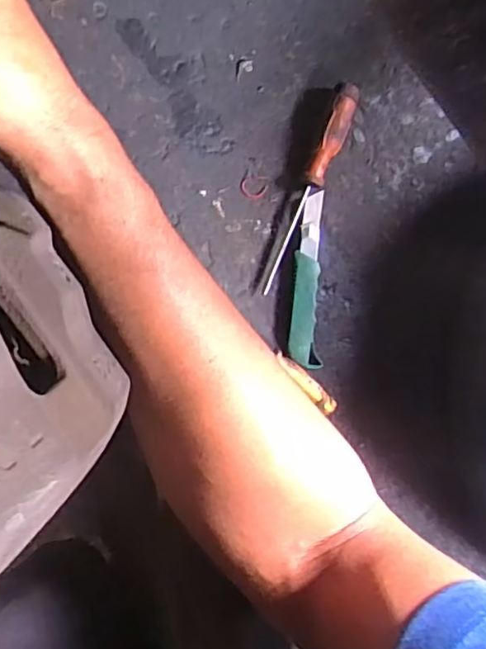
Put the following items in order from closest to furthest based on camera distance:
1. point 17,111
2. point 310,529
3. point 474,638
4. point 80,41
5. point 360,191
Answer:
1. point 17,111
2. point 474,638
3. point 310,529
4. point 80,41
5. point 360,191

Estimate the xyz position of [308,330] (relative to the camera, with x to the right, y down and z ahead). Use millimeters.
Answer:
(68, 6, 615)

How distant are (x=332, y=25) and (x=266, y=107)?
0.361 feet

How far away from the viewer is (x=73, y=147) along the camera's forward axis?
0.216m

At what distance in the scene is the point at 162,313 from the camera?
252mm

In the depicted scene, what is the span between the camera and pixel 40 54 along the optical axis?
208mm

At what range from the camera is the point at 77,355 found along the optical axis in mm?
211

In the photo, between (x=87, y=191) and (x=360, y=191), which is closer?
(x=87, y=191)

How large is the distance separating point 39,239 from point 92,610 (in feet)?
1.128

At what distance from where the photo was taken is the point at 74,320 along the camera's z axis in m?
0.221

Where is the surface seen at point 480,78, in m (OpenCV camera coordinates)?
(0.128, -0.132, 0.313)

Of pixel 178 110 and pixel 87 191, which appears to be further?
pixel 178 110

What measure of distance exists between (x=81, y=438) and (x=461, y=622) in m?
0.168

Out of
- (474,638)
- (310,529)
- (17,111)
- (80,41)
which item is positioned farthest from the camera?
(80,41)

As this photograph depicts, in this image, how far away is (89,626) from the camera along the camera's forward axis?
447 millimetres

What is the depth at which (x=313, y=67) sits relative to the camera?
59.8cm

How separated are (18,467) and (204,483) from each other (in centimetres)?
13.7

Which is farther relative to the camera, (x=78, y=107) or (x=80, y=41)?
(x=80, y=41)

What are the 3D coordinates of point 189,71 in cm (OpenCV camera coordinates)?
(-5.4, -25.6, 58.6)

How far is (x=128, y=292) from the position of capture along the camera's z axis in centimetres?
24.7

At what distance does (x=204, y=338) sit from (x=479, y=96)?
0.206m

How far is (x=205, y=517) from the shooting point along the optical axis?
0.963ft

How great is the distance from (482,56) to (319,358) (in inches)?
14.61
